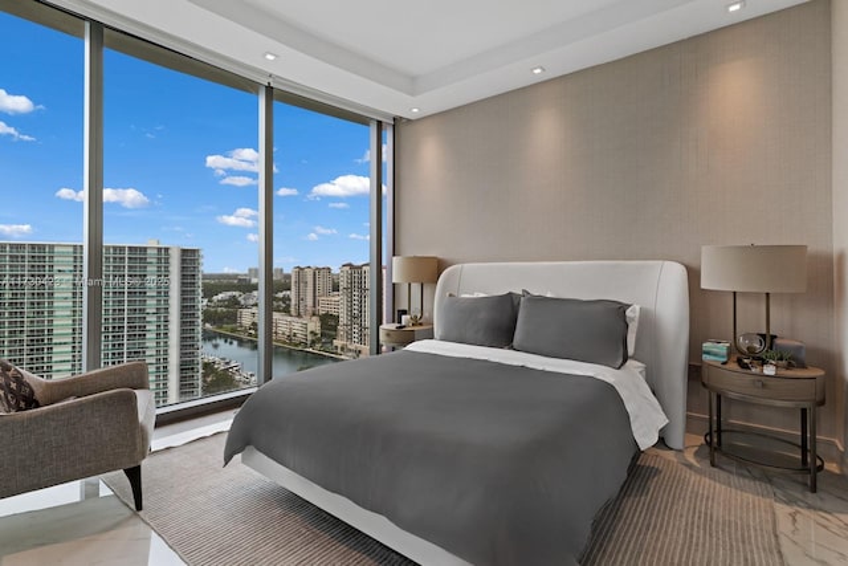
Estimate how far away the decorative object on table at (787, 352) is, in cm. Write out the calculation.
Endpoints: (772, 351), (805, 351)
Physical span ≈ 19.5 cm
Span in pixels = 805 - 772 = 33 px
Focal length ≈ 440 px
Depth = focal length · physical span / span in pixels = 440 · 19.5 / 33 = 260.0 cm
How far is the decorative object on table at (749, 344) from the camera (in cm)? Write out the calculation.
Endpoints: (737, 344), (765, 344)
Physical span ≈ 16.9 cm
Span in pixels = 765 - 737 = 28 px
Depth = focal length · physical span / span in pixels = 440 · 16.9 / 28 = 265.6 cm
